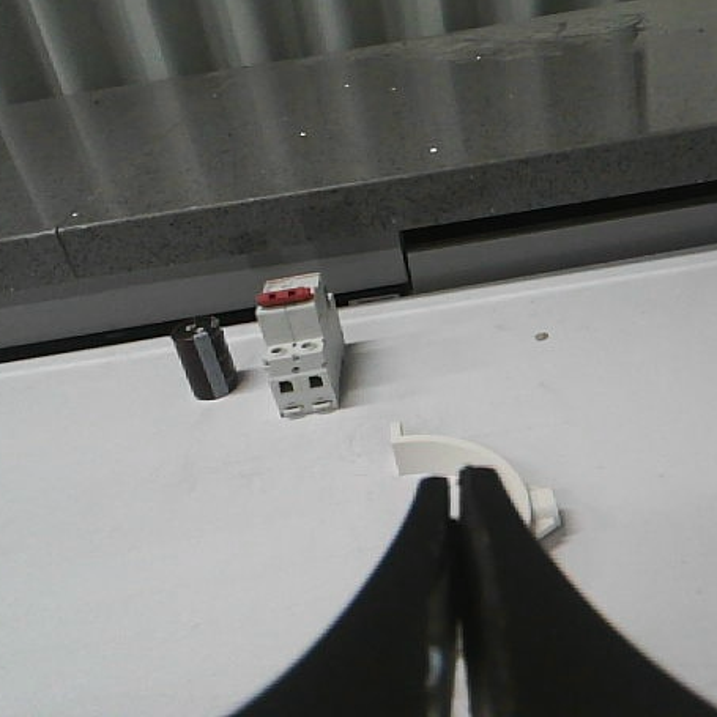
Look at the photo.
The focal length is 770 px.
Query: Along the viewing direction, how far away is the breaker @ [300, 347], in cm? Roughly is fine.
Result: approx. 45 centimetres
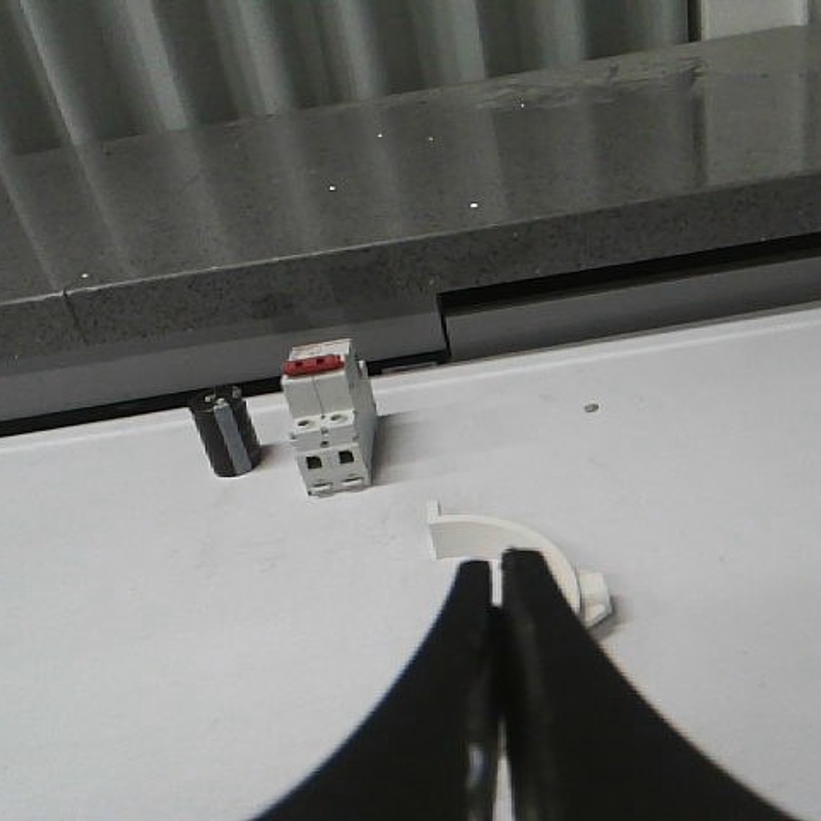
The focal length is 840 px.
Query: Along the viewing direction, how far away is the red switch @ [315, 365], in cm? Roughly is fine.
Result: approx. 45 centimetres
